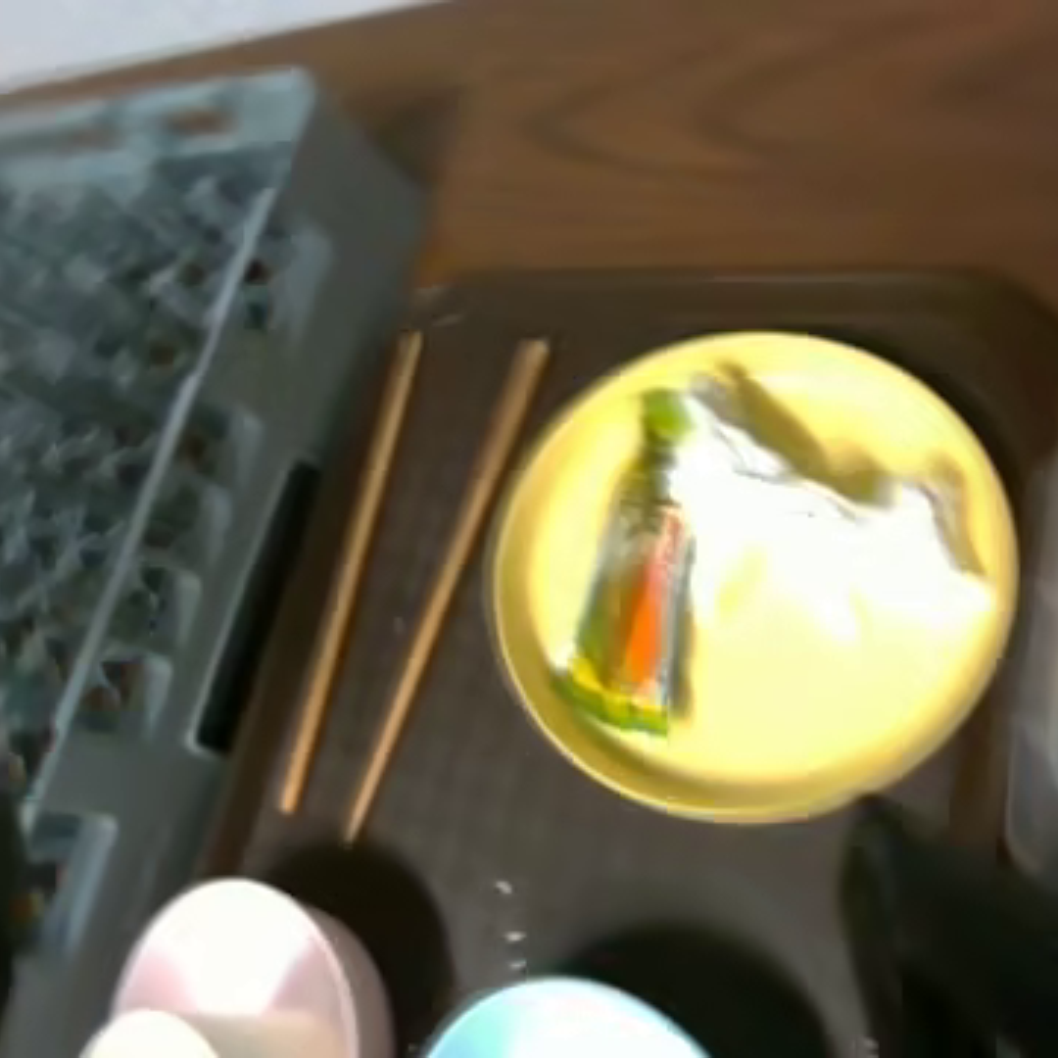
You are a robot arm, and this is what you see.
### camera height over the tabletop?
0.352 m.

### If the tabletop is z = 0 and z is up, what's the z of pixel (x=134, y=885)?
0.015 m.

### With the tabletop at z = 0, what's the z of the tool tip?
0.263 m.

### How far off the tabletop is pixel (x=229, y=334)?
0.079 m.

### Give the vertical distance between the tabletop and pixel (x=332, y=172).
0.063 m.

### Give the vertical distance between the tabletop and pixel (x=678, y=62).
0.000 m.

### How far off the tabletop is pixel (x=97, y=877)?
0.035 m.

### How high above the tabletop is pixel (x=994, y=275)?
0.000 m.

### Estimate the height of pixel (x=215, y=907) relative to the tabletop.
0.026 m.

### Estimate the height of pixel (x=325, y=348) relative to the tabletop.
0.025 m.

